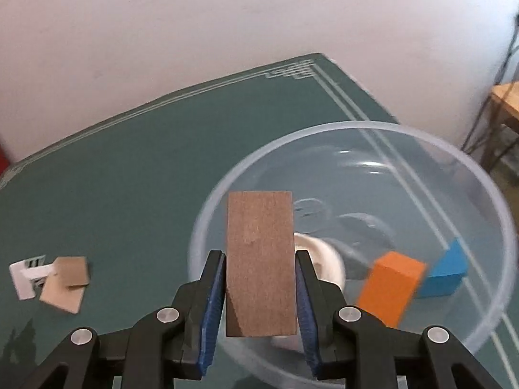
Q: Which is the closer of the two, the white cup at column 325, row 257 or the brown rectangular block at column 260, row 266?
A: The brown rectangular block.
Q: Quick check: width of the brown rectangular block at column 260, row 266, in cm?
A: Approximately 2.6 centimeters.
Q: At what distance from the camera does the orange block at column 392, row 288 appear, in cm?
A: Approximately 15.2 centimeters.
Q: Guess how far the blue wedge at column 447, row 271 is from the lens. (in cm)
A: Approximately 14.0 centimeters.
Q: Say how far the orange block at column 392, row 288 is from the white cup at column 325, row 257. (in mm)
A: Approximately 45 millimeters.
